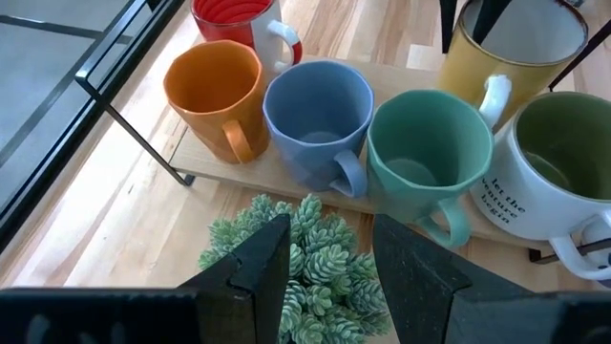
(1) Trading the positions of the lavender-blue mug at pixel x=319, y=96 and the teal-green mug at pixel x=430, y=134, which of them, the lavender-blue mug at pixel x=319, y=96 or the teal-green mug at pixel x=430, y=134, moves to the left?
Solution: the teal-green mug
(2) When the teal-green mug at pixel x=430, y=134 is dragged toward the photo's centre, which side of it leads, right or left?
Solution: left
